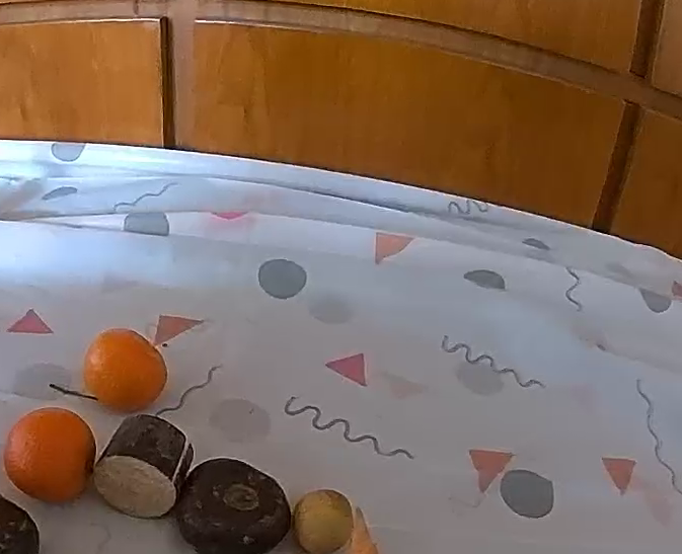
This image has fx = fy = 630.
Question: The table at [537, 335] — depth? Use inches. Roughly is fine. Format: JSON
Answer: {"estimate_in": 15}

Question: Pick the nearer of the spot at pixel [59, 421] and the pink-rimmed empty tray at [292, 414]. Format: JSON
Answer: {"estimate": null}

